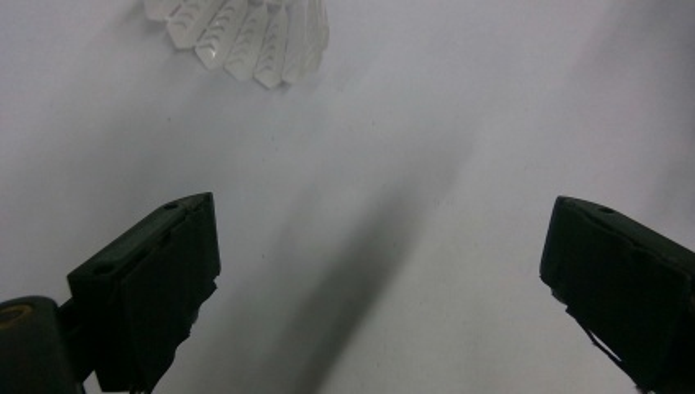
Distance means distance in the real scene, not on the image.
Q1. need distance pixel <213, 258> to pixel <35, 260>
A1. roughly 8.1cm

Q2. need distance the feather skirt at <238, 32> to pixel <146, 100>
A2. roughly 4.4cm

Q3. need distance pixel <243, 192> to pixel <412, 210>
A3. roughly 6.7cm

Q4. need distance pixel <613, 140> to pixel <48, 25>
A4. roughly 23.8cm

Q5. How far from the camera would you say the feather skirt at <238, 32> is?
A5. roughly 13.9cm

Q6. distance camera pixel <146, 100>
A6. roughly 13.2cm

